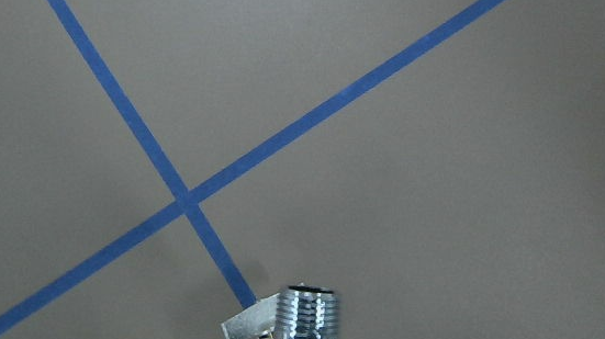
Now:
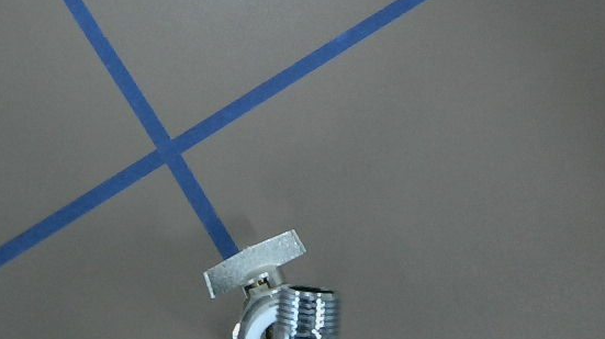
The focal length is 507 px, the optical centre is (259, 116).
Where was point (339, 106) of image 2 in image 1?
[345, 157]
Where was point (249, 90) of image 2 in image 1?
[260, 143]
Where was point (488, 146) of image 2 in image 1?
[486, 193]
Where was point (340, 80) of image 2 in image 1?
[346, 132]
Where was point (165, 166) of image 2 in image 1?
[183, 216]
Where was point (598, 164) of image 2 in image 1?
[592, 208]
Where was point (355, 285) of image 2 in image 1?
[361, 327]
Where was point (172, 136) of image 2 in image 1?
[190, 188]
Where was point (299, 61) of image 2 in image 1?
[306, 115]
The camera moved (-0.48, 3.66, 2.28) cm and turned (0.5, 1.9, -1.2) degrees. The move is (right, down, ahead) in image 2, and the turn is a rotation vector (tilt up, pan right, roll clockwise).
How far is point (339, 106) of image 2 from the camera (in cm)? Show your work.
Same point in image 1: (345, 157)
Lens distortion: small
With the camera's turn undone = (345, 157) rotated by (-0.5, -1.9, 1.2) degrees = (327, 163)
Shift in y = 163 - 106 = 57 px
Pixels from centre = 163 - 116 = 47 px
Depth = (focal length * move down - pixels from centre * move ahead) / shift = (507 * 3.66 - 47 * 2.28) / 57 = (1855.62 - 107.16) / 57 = 1748.46 / 57 = 30.7 cm
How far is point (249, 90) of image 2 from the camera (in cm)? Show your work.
Same point in image 1: (260, 143)
Lens distortion: small
With the camera's turn undone = (260, 143) rotated by (-0.5, -1.9, 1.2) degrees = (243, 147)
Shift in y = 147 - 90 = 57 px
Pixels from centre = 147 - 116 = 31 px
Depth = (focal length * move down - pixels from centre * move ahead) / shift = (507 * 3.66 - 31 * 2.28) / 57 = (1855.62 - 70.68) / 57 = 1784.94 / 57 = 31.3 cm
